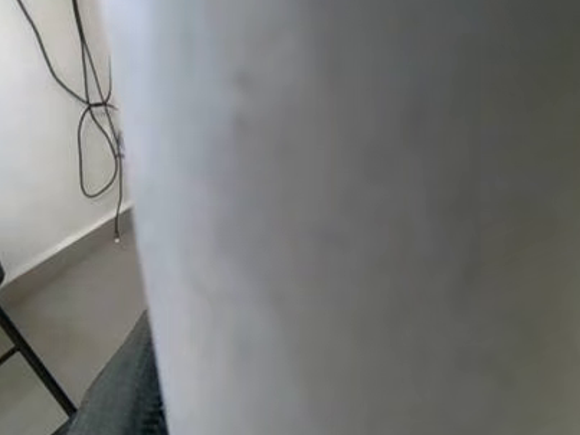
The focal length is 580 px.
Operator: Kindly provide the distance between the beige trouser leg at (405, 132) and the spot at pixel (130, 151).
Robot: not in this picture
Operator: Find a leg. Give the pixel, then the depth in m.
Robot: (410, 195), 0.047 m
